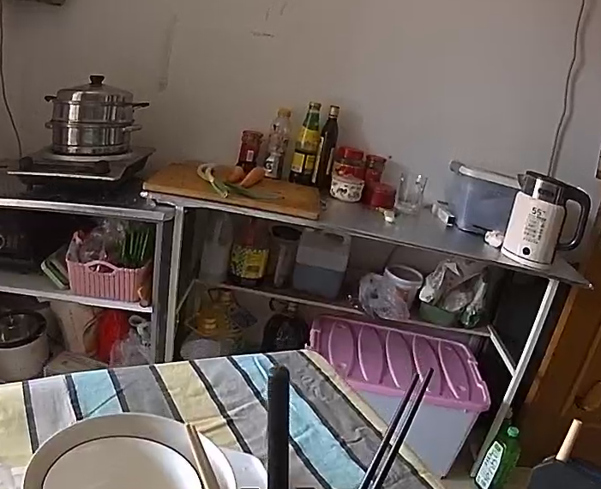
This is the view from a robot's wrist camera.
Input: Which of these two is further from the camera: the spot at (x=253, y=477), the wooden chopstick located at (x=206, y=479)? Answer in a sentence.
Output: Comparing how far the spot at (x=253, y=477) and the wooden chopstick located at (x=206, y=479) are from the camera, the farther is the spot at (x=253, y=477).
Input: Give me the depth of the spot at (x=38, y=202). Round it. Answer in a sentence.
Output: Relative to the camera, the spot at (x=38, y=202) sits at a depth of 1.2 m.
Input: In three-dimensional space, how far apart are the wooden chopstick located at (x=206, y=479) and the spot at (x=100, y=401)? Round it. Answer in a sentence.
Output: The distance separating the wooden chopstick located at (x=206, y=479) and the spot at (x=100, y=401) is roughly 0.2 m.
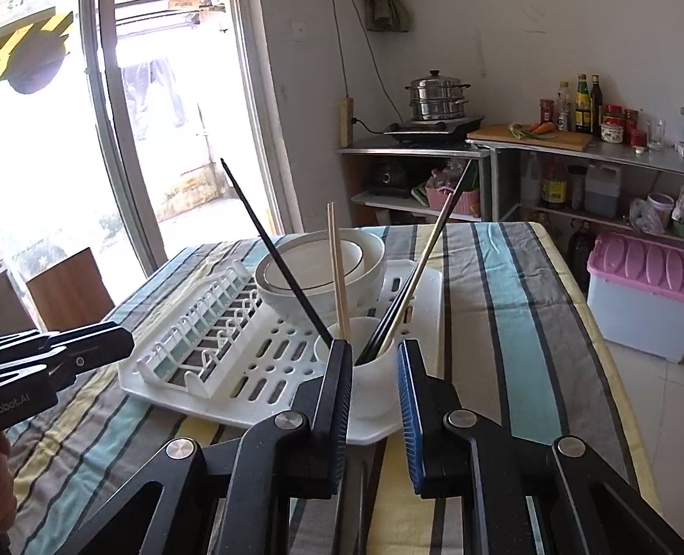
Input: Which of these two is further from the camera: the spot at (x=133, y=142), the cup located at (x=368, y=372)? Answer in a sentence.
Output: Comparing how far the spot at (x=133, y=142) and the cup located at (x=368, y=372) are from the camera, the farther is the spot at (x=133, y=142).
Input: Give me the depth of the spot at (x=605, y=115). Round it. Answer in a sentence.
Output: Relative to the camera, the spot at (x=605, y=115) sits at a depth of 1.0 m.
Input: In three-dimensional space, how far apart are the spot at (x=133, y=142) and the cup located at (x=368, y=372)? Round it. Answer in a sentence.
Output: The distance separating the spot at (x=133, y=142) and the cup located at (x=368, y=372) is roughly 1.2 m.
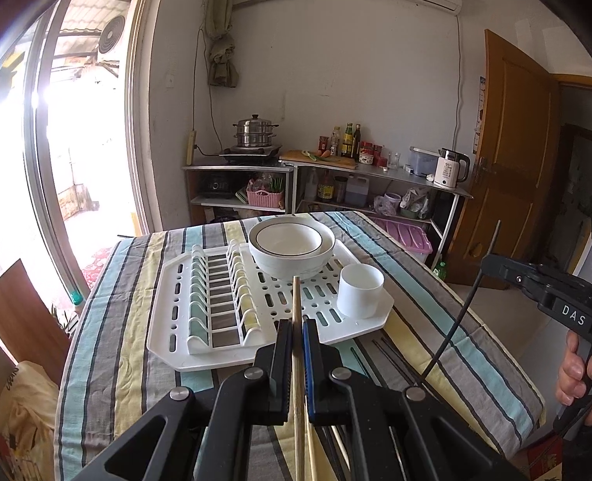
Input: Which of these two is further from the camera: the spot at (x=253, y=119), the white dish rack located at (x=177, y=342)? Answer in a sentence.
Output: Comparing how far the spot at (x=253, y=119) and the white dish rack located at (x=177, y=342) are from the camera, the farther is the spot at (x=253, y=119).
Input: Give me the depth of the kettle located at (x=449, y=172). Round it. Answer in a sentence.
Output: Relative to the camera, the kettle located at (x=449, y=172) sits at a depth of 1.2 m.
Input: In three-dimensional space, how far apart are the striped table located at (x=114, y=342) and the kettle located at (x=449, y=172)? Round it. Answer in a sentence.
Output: The distance separating the striped table located at (x=114, y=342) and the kettle located at (x=449, y=172) is roughly 1.6 m.
